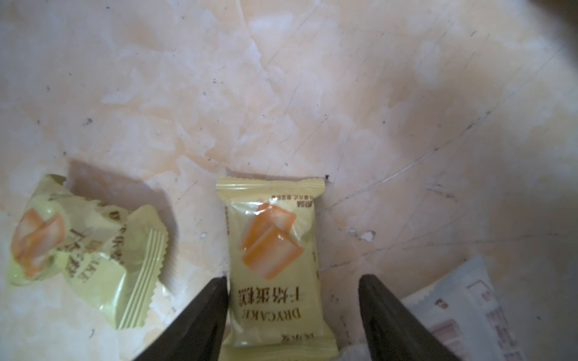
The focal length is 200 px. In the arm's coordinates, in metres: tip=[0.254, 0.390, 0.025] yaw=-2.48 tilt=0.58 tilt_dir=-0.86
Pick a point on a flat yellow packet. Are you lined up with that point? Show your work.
Flat yellow packet: pixel (272, 250)
Spot straight below the gripper: (292, 292)
Error right in the picture ≈ -0.008 m
Error up in the picture ≈ 0.020 m
Picture right, in the arm's axes = (cos(yaw), sin(yaw)) = (cos(-2.48), sin(-2.48)) = (-0.789, -0.614)
Picture up, in the arm's axes = (-sin(yaw), cos(yaw)) = (0.614, -0.789)
Move = error right × picture right + error up × picture up = -0.008 × (-0.789, -0.614) + 0.020 × (0.614, -0.789) = (0.019, -0.011) m
New position = tip + move = (0.254, 0.390) + (0.019, -0.011) = (0.273, 0.379) m
Distance to move = √(0.019² + (-0.011)²) = 0.022 m
Lined up (within 0.02 m)? 0.022 ≥ 0.02, so no
